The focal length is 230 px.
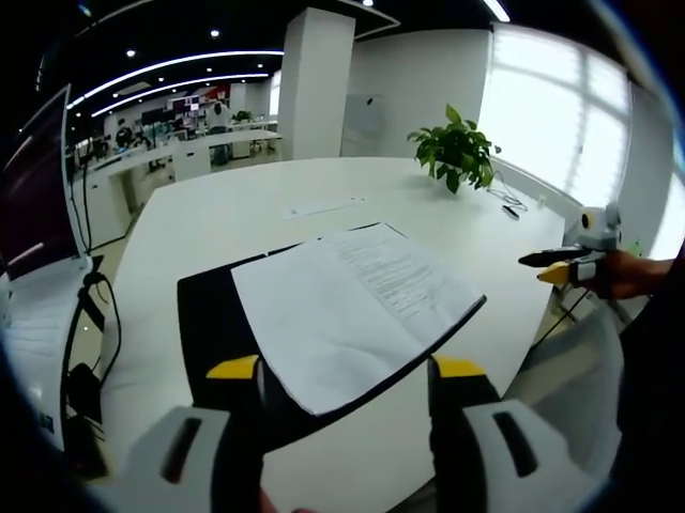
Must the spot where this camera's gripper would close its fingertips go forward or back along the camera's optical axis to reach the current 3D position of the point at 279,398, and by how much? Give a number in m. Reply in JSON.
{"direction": "forward", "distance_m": 0.095}

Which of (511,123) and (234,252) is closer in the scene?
(234,252)

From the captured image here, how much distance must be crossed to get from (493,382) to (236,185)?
902 mm

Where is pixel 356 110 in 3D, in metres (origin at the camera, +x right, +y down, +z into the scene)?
(0.185, -2.305, 3.031)

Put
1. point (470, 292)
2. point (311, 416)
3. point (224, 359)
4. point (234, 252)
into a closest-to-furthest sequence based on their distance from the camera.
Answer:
point (311, 416) → point (224, 359) → point (470, 292) → point (234, 252)

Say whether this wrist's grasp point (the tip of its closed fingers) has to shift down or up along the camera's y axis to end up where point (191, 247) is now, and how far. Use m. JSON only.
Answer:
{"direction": "up", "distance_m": 0.077}

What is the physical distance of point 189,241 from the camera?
430 mm

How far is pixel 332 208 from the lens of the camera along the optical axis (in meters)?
0.610

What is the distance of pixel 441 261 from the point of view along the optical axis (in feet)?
1.514

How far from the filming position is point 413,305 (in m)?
0.337

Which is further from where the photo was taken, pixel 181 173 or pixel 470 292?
pixel 181 173

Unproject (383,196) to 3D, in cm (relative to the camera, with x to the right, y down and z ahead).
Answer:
(13.0, -20.4, 73.9)

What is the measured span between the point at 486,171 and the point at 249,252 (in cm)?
95.6

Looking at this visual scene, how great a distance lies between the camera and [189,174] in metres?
1.741

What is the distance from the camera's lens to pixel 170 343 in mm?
232

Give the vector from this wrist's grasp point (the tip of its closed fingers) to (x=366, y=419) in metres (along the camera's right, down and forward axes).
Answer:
(0.020, 0.123, 0.085)

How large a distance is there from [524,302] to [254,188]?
0.851 metres

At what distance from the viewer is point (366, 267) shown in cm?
40.2

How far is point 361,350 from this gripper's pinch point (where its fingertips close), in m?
0.166

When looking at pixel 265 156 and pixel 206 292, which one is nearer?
pixel 206 292

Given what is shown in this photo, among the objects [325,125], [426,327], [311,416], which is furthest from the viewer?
[325,125]

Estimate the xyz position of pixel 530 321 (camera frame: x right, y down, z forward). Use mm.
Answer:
(371, 131, 324)

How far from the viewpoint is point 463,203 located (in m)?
0.810

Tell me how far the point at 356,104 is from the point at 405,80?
0.929m

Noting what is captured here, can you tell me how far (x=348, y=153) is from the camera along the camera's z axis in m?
3.589

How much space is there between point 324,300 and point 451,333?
7.99 inches

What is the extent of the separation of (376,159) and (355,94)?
8.456 ft
